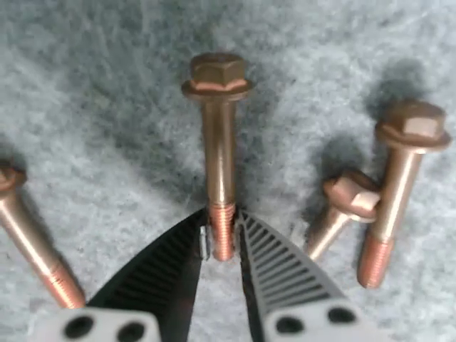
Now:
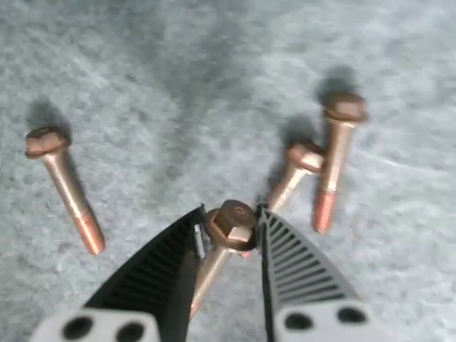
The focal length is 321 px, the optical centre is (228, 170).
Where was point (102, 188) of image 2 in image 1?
[75, 234]
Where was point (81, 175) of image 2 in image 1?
[46, 219]
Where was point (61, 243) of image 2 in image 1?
[31, 299]
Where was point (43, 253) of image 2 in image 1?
[11, 311]
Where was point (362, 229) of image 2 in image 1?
[425, 281]
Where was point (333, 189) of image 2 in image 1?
[389, 234]
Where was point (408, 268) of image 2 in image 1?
out of view
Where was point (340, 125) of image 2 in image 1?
[406, 149]
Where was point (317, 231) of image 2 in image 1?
[364, 286]
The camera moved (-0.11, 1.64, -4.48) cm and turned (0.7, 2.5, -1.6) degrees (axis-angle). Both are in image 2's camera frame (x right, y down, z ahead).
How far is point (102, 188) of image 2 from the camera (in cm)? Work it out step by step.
Match in image 1: (75, 234)
Lens distortion: small
Without the rotation = (75, 234) rotated by (-0.7, -2.5, 1.6) degrees = (55, 235)
Disparity in x = 55 - 102 = -47 px
Pixels from centre = 55 - 228 = -173 px
Depth = (focal length * move right - pixels from centre * move ahead) / disparity = (321 * (-0.11) - (-173) * (-4.48)) / (-47) = (-35.31 - 775.04) / (-47) = -810.35 / (-47) = 17.2 cm
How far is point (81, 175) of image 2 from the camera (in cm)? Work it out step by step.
Match in image 1: (46, 219)
Lens distortion: small
Without the rotation = (46, 219) rotated by (-0.7, -2.5, 1.6) degrees = (25, 219)
Disparity in x = 25 - 81 = -56 px
Pixels from centre = 25 - 228 = -203 px
Depth = (focal length * move right - pixels from centre * move ahead) / disparity = (321 * (-0.11) - (-203) * (-4.48)) / (-56) = (-35.31 - 909.44) / (-56) = -944.75 / (-56) = 16.9 cm
